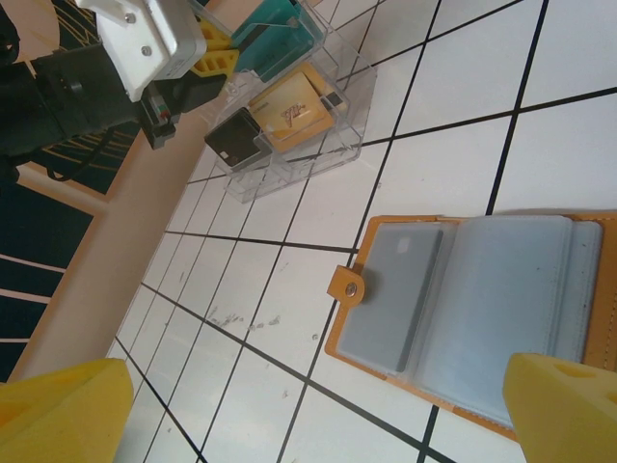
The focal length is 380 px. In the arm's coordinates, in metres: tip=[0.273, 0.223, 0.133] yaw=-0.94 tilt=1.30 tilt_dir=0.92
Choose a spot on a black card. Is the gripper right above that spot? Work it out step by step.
Black card: pixel (234, 138)
Where the gripper would land: (528, 448)
Error right in the picture ≈ -0.171 m
Error up in the picture ≈ 0.323 m
Picture right, in the arm's axes = (cos(yaw), sin(yaw)) = (cos(-0.94), sin(-0.94)) = (0.590, -0.808)
Picture up, in the arm's axes = (-sin(yaw), cos(yaw)) = (0.808, 0.590)
Move = error right · picture right + error up · picture up = -0.171 · (0.590, -0.808) + 0.323 · (0.808, 0.590) = (0.160, 0.329) m
New position = tip + move = (0.273, 0.223) + (0.160, 0.329) = (0.433, 0.552) m
Distance to move = √(0.160² + 0.329²) = 0.366 m
Lined up (within 0.02 m)? 0.366 ≥ 0.02, so no
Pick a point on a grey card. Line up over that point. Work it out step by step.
Grey card: pixel (395, 289)
Where the gripper would land: (528, 448)
Error right in the picture ≈ -0.041 m
Error up in the picture ≈ 0.092 m
Picture right, in the arm's axes = (cos(yaw), sin(yaw)) = (cos(-0.94), sin(-0.94)) = (0.590, -0.808)
Picture up, in the arm's axes = (-sin(yaw), cos(yaw)) = (0.808, 0.590)
Move = error right · picture right + error up · picture up = -0.041 · (0.590, -0.808) + 0.092 · (0.808, 0.590) = (0.050, 0.087) m
New position = tip + move = (0.273, 0.223) + (0.050, 0.087) = (0.323, 0.310) m
Distance to move = √(0.050² + 0.087²) = 0.100 m
Lined up to begin with (within 0.02 m)? 0.100 ≥ 0.02, so no
